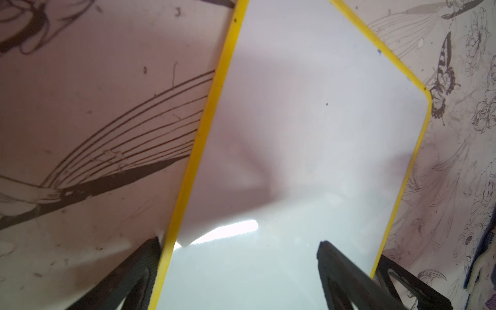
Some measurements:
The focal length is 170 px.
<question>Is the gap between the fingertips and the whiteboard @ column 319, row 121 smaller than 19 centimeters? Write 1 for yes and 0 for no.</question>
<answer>1</answer>
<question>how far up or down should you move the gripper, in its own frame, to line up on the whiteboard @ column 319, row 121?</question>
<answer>up by 5.2 centimeters</answer>
